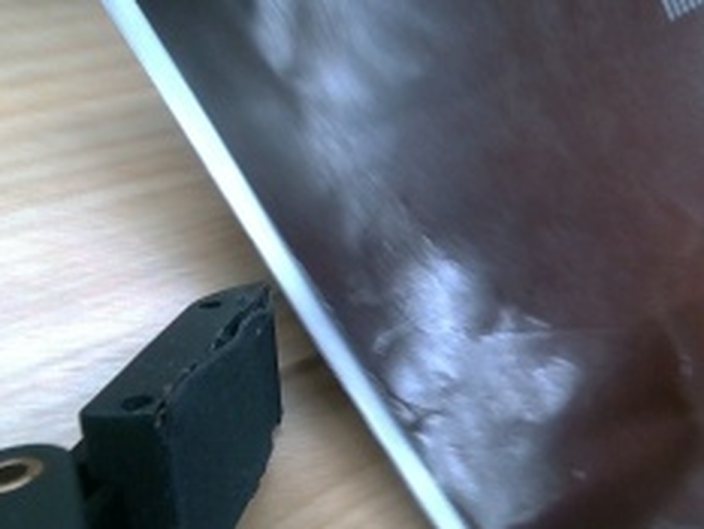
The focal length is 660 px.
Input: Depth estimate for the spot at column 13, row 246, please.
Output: 113 millimetres
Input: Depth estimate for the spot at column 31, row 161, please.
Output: 122 millimetres
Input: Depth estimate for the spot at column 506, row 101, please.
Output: 108 millimetres
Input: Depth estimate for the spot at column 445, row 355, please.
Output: 107 millimetres
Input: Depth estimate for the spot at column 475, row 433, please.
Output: 99 millimetres
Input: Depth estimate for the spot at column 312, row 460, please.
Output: 103 millimetres
